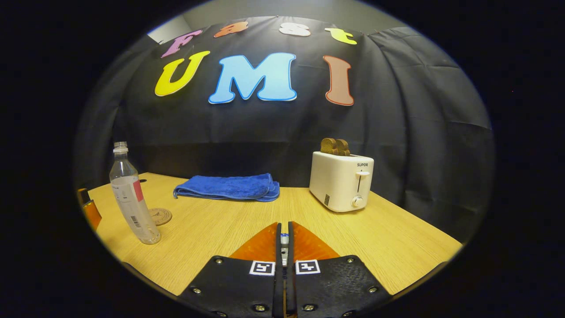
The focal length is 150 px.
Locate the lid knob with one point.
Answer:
(284,240)

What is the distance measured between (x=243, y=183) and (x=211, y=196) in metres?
0.12

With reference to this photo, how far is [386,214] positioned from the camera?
0.934 feet

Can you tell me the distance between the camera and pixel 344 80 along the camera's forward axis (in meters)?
0.51

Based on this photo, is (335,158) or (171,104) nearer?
(335,158)

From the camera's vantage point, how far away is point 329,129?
0.54 metres

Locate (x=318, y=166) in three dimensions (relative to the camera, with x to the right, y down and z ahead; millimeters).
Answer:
(111, 15, 434)

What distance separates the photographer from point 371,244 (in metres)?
0.18

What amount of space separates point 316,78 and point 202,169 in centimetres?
65.8

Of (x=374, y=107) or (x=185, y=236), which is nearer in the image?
(x=185, y=236)

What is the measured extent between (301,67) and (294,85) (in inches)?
4.83

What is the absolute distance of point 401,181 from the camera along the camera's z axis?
0.46m

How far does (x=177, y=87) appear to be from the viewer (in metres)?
0.41

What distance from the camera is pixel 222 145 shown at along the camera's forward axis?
51.4cm

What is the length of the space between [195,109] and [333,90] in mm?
603

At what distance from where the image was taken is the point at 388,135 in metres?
0.51

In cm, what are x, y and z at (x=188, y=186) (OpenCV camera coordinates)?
(-31.2, 9.0, 38.2)

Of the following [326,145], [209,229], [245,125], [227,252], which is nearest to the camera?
[227,252]
